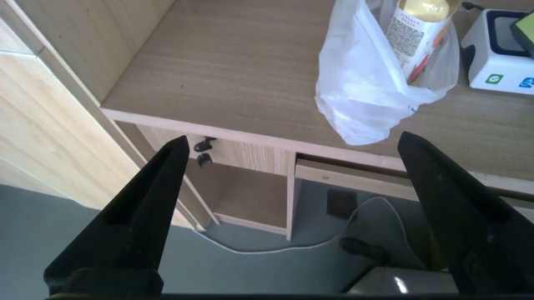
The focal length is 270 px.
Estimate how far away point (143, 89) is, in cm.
45.6
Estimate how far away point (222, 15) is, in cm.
54.5
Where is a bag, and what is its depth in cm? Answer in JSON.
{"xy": [365, 97], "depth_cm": 30.9}
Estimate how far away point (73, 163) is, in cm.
65.0
